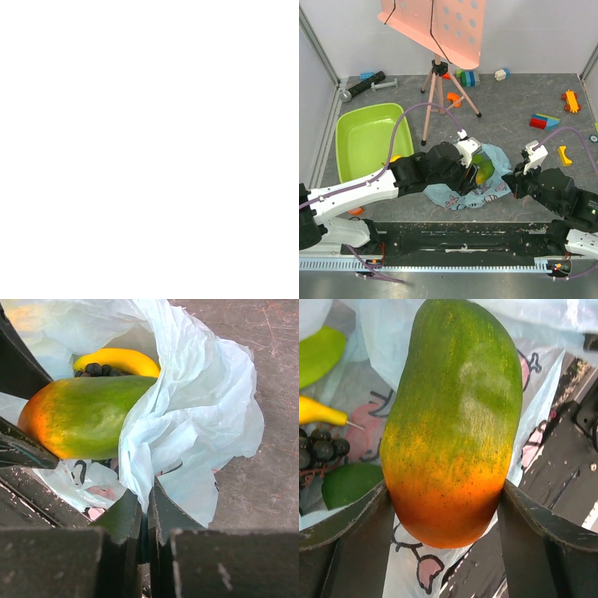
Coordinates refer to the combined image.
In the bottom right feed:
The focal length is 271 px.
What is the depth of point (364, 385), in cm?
29.7
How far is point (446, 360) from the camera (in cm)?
11.1
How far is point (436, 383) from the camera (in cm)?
11.1
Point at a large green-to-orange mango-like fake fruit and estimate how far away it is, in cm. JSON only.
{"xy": [456, 418], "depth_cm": 11.0}
